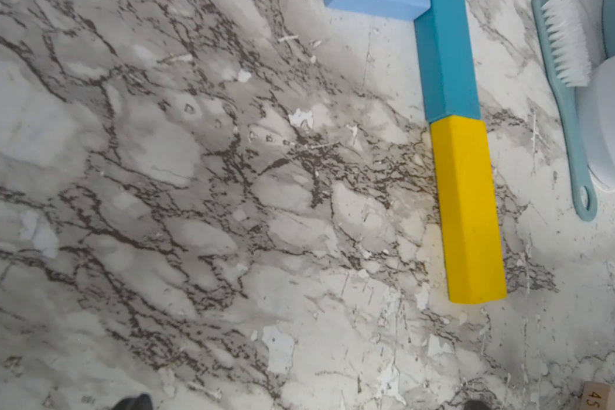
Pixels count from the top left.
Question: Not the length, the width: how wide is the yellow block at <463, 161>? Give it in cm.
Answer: 3

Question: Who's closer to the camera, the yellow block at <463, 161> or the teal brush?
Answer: yellow block

